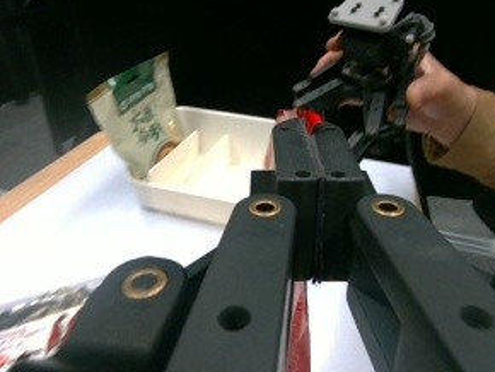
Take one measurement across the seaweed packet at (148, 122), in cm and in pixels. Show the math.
True size ~ 12.3 cm
Edges: (123, 71), (164, 154)
Size in pixels = sqrt((164 - 123)**2 + (154 - 71)**2) = 93 px
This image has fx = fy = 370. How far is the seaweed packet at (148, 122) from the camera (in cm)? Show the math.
Distance from the camera = focal length * true size / size in pixels = 370 * 12.3 / 93 = 48.9 cm
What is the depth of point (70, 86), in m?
1.434
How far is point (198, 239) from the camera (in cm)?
44.8
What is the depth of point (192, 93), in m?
1.226
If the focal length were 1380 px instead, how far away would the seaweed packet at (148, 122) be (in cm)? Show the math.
Distance from the camera = focal length * true size / size in pixels = 1380 * 12.3 / 93 = 182.5 cm
